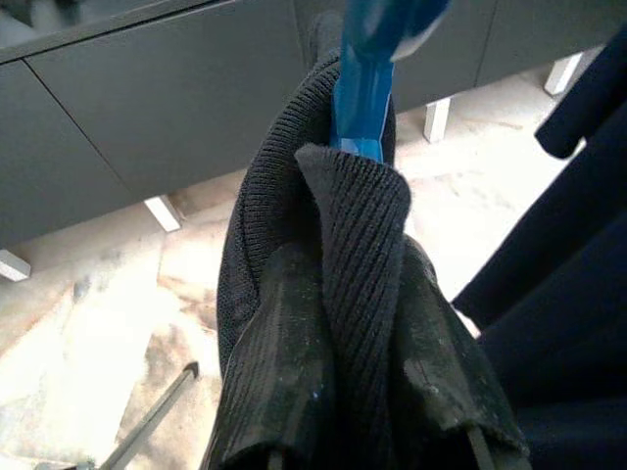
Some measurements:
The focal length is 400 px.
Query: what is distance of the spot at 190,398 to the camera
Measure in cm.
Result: Around 75.5 centimetres.
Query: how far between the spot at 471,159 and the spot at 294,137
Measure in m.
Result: Around 1.004 metres, point to point.
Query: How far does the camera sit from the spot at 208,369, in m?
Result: The camera is 0.781 metres from the spot at 208,369.
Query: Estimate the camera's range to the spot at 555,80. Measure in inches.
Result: Estimated at 41.3 inches.
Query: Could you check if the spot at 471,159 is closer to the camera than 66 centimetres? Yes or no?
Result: No
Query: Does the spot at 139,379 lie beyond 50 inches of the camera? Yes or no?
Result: No
